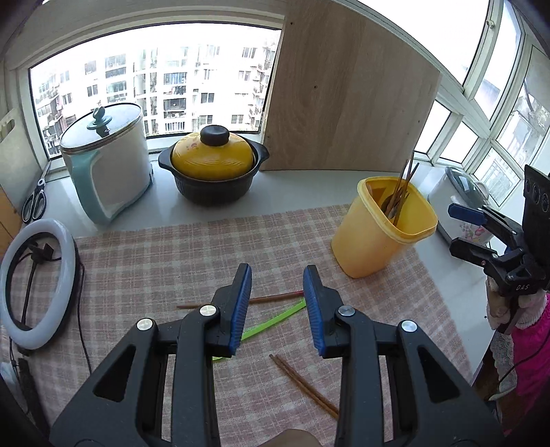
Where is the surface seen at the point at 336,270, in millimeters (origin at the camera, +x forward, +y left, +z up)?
(342, -102, -89)

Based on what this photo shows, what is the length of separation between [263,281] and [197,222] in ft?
0.493

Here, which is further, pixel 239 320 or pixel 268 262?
pixel 268 262

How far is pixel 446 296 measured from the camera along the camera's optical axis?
348 mm

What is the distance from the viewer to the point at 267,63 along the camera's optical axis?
402mm

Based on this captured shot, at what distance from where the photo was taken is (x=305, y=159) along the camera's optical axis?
1.622 feet

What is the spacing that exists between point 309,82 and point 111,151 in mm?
376

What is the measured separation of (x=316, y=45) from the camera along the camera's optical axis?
300mm

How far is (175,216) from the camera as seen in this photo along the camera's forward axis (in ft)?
1.119

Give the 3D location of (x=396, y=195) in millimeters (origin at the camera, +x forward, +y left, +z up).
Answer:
(322, -208, 40)

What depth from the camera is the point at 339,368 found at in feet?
0.766

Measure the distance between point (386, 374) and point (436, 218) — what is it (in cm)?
26.1

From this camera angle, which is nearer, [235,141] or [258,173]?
[235,141]

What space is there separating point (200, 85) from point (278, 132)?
0.724 ft

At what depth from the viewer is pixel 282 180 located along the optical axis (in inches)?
18.55

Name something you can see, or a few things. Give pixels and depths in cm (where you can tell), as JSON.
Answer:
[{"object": "green spoon", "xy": [275, 321], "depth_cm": 26.2}, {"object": "wooden board", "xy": [343, 103], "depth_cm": 41.4}, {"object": "tub", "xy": [381, 234], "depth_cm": 24.8}, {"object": "yellow lid", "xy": [213, 164], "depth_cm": 31.4}, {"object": "red-tipped chopstick", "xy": [275, 296], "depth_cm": 28.6}, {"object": "ring light", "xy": [38, 274]}]

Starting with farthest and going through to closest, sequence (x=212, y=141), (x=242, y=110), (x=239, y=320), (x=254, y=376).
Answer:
(x=242, y=110) → (x=212, y=141) → (x=254, y=376) → (x=239, y=320)

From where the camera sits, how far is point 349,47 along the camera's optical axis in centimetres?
31.4
